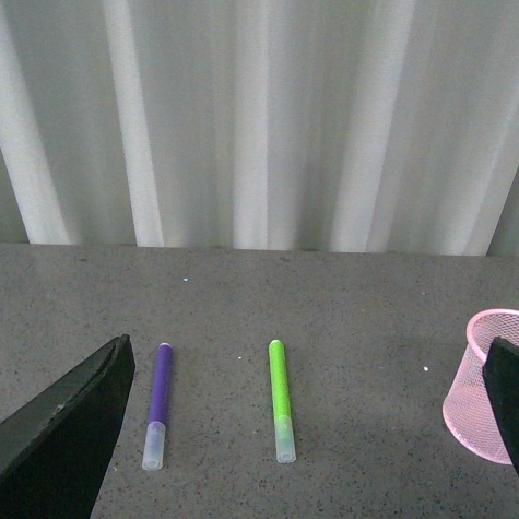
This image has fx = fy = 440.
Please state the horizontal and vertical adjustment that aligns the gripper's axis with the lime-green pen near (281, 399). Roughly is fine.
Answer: The gripper should go 1 cm to the right and 24 cm down.
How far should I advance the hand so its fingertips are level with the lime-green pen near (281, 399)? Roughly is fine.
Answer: I'd say 21 cm.
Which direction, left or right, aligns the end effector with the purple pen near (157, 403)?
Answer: From what I can see, left.
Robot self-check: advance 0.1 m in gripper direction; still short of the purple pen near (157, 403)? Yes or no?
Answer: Yes.
